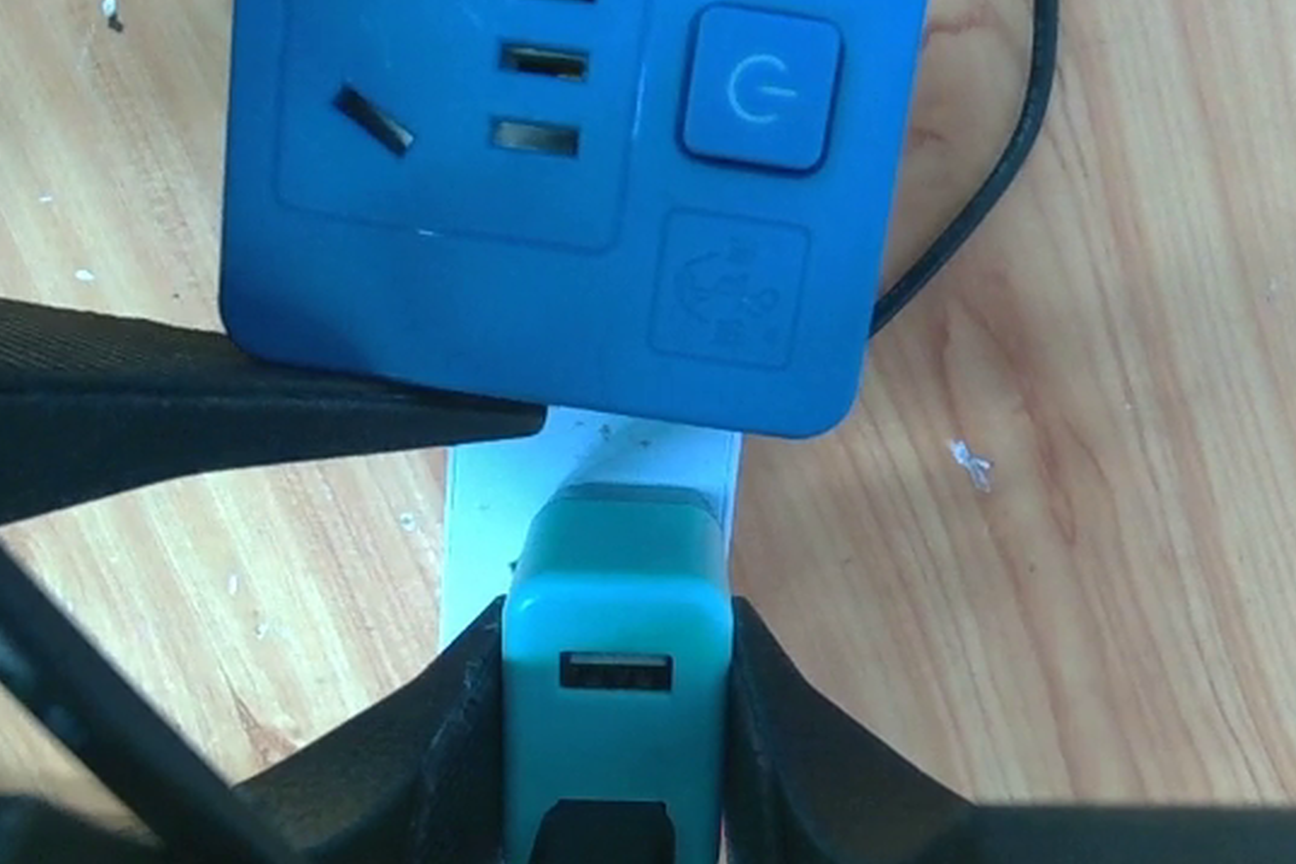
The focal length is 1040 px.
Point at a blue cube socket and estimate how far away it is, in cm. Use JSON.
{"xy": [573, 100], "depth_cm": 8.8}
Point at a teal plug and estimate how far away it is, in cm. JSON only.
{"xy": [621, 597], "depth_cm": 11.5}
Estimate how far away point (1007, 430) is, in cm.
17.8
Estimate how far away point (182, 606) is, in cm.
20.9
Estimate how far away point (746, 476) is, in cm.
18.6
